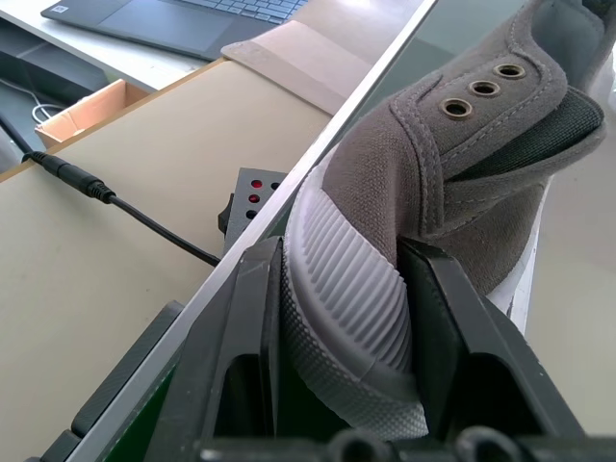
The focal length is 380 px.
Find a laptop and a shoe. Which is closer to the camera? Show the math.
Laptop: pixel (193, 28), depth ≈ 48.1 cm
Shoe: pixel (448, 166), depth ≈ 8.8 cm
Compare the depths: 8.8 < 48.1
Closer: shoe
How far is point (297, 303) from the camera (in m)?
0.074
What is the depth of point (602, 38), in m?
0.113
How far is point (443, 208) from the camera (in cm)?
9.0
